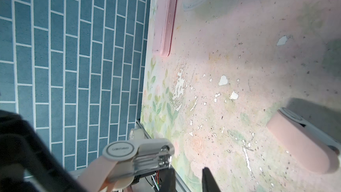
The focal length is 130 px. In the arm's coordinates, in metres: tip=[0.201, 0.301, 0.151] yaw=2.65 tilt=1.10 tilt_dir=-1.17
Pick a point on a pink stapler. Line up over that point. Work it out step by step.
Pink stapler: pixel (126, 160)
Spot straight below the gripper: (185, 175)
Error right in the picture ~ -0.025 m
Error up in the picture ~ 0.009 m
Picture right, in the arm's axes = (cos(yaw), sin(yaw)) = (cos(2.65), sin(2.65)) = (-0.882, 0.472)
Picture up, in the arm's axes = (-sin(yaw), cos(yaw)) = (-0.472, -0.882)
Move = error right * picture right + error up * picture up = -0.025 * (-0.882, 0.472) + 0.009 * (-0.472, -0.882) = (0.018, -0.020) m
Goal = tip + move = (0.201, 0.301) + (0.018, -0.020) = (0.219, 0.281) m
Length of the move = sqrt(0.018**2 + (-0.020)**2) = 0.027 m
Already lined up (within 0.02 m)? 0.027 >= 0.02, so no
